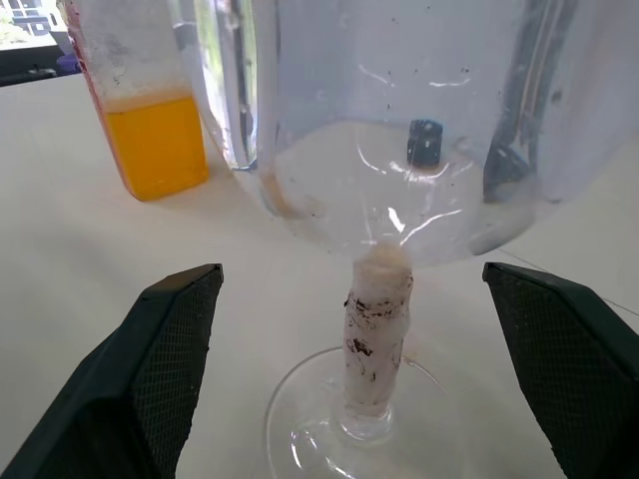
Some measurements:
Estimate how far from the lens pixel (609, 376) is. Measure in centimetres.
6.0 centimetres
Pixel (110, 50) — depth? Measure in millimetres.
221 millimetres
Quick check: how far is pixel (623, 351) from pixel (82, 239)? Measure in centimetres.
25.8 centimetres
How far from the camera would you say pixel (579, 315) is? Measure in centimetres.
6.7 centimetres
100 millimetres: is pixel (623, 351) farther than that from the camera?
no
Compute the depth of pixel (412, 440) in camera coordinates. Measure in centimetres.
13.3 centimetres
